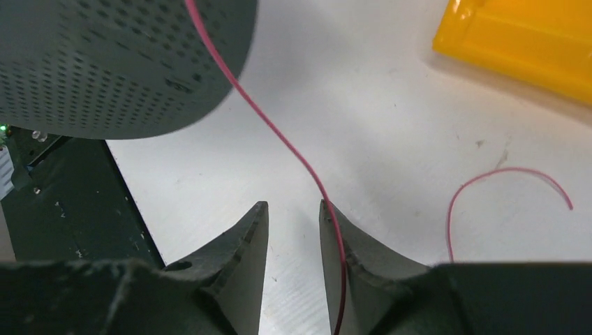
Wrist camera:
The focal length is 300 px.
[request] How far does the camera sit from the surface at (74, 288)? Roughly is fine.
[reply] 3 cm.
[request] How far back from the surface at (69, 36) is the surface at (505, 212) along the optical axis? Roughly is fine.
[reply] 9 cm.
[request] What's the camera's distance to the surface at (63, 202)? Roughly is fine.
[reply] 28 cm.
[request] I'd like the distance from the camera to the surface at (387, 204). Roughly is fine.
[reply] 20 cm.
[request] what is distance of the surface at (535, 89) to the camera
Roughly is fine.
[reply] 19 cm.
